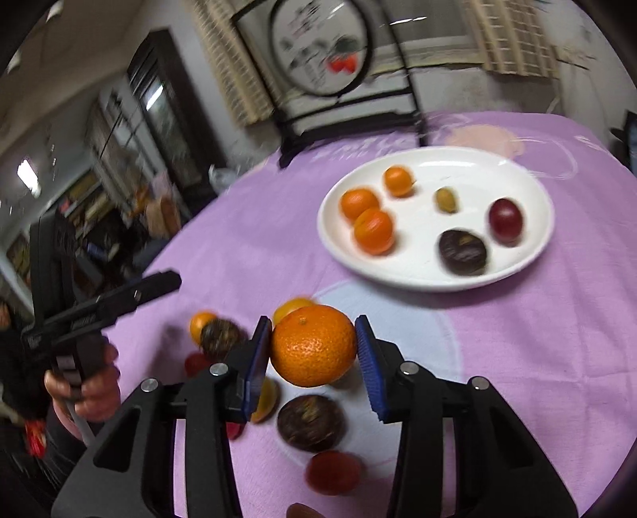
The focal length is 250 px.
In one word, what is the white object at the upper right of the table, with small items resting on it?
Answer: Plate
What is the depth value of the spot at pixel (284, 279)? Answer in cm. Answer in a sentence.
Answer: The spot at pixel (284, 279) sits about 26.1 centimetres away.
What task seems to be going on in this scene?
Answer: Moving fruit onto a plate
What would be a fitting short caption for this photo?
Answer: Gripper holding an orange fruit
